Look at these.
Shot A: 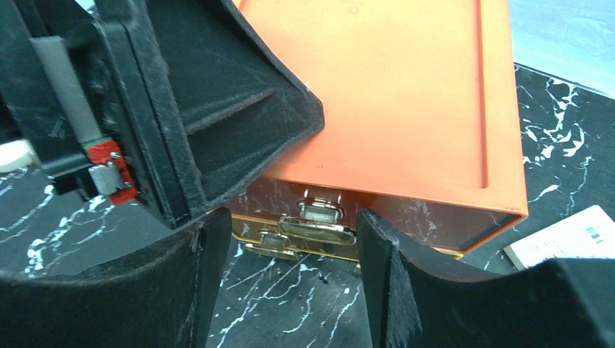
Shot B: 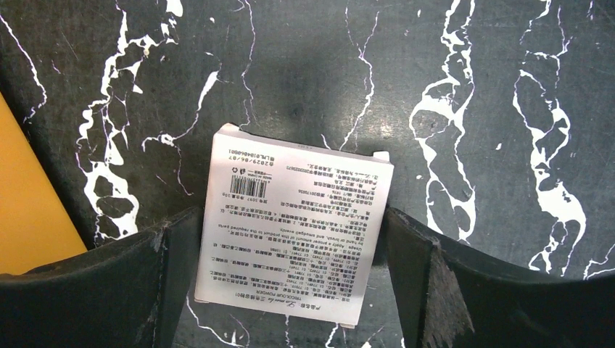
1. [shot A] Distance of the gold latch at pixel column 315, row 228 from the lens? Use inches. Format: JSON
{"answer_in": 5.9}
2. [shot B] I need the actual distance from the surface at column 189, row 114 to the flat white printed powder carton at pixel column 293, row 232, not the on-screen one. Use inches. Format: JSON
{"answer_in": 2.8}
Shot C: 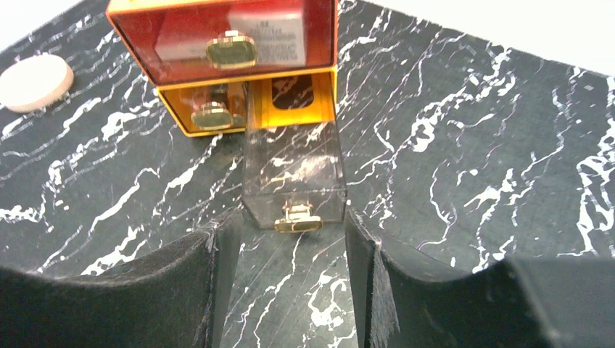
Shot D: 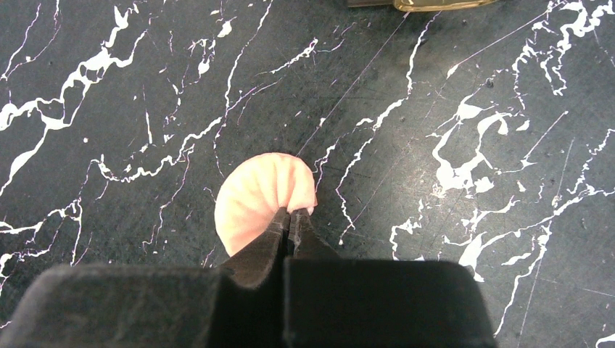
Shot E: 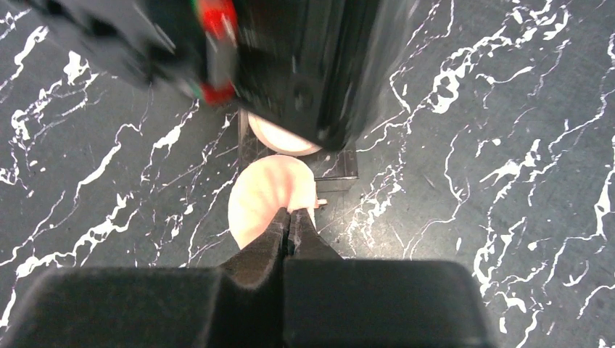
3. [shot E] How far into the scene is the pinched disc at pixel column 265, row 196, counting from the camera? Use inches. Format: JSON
{"answer_in": 5.9}
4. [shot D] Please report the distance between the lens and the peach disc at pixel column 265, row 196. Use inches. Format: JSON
{"answer_in": 5.9}
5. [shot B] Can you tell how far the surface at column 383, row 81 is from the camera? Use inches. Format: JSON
{"answer_in": 5.5}
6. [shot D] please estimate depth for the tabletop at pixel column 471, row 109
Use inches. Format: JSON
{"answer_in": 5.5}
